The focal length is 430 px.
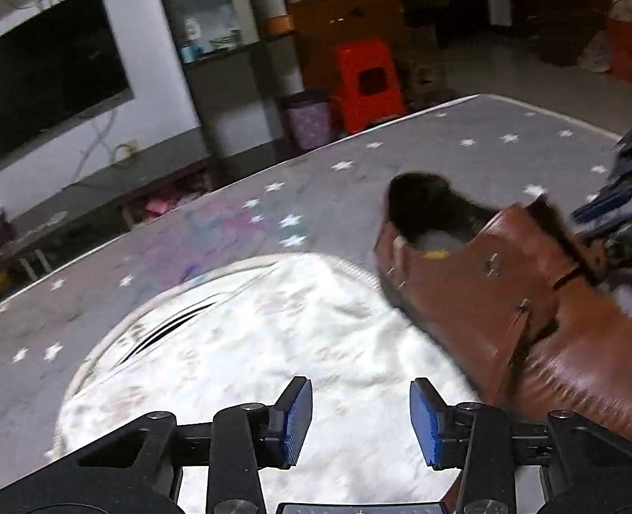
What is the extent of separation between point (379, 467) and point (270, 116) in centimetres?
224.9

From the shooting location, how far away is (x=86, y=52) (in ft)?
5.798

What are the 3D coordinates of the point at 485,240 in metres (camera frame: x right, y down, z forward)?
(0.086, -0.009, 0.206)

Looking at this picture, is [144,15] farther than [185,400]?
Yes

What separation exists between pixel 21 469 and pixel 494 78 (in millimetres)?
3518

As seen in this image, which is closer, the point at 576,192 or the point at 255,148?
the point at 576,192

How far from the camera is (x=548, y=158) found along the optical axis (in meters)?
0.443

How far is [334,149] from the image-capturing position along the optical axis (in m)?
0.578

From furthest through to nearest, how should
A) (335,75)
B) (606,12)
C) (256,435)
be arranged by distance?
1. (606,12)
2. (335,75)
3. (256,435)

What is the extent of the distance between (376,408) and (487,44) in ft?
15.991

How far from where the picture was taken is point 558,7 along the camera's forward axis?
2861 millimetres

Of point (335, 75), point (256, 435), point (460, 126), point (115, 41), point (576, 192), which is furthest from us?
point (335, 75)

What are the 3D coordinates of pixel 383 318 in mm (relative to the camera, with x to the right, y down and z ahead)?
(48, 44, 302)

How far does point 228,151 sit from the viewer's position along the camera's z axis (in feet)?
7.637

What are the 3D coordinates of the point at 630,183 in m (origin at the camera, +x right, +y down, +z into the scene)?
(0.218, -0.056, 0.237)

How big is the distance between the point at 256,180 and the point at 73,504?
0.519 metres

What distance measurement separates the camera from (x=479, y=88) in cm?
276.1

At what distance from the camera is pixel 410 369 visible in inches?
10.22

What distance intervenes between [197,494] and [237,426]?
0.556 ft

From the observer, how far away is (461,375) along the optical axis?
0.238 metres

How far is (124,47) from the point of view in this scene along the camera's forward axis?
1.863m

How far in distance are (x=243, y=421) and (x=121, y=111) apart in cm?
234.5

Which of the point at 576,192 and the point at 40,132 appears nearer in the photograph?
the point at 576,192
